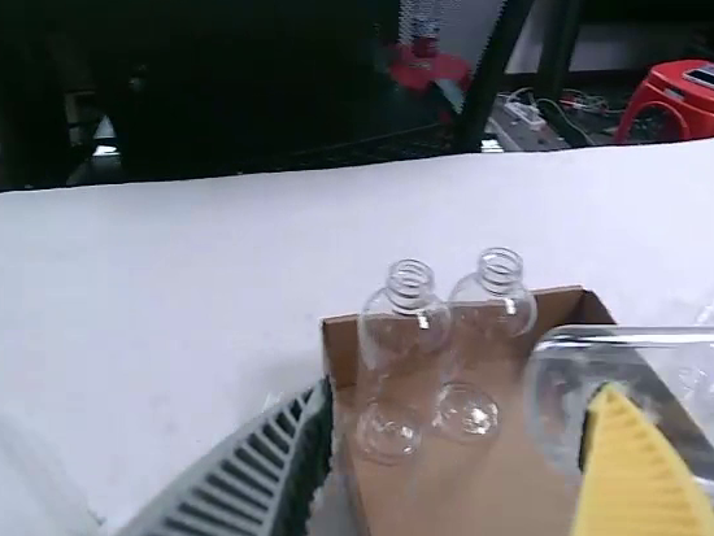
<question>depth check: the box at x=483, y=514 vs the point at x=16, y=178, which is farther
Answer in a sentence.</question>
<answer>Seen from the camera, of the box at x=483, y=514 and the point at x=16, y=178 the further one is the point at x=16, y=178.</answer>
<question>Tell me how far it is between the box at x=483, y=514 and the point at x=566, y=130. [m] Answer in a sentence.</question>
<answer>As the crow flies, the box at x=483, y=514 to the point at x=566, y=130 is 1.915m.</answer>
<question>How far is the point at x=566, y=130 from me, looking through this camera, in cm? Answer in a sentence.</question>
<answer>The point at x=566, y=130 has a depth from the camera of 198.0cm.</answer>
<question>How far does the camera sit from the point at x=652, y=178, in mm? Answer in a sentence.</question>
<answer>Seen from the camera, the point at x=652, y=178 lies at a depth of 522mm.</answer>
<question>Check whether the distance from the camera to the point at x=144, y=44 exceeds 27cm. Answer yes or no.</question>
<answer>yes</answer>
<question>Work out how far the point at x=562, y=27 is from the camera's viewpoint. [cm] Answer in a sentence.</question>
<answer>Looking through the camera, the point at x=562, y=27 is about 201.4cm away.</answer>
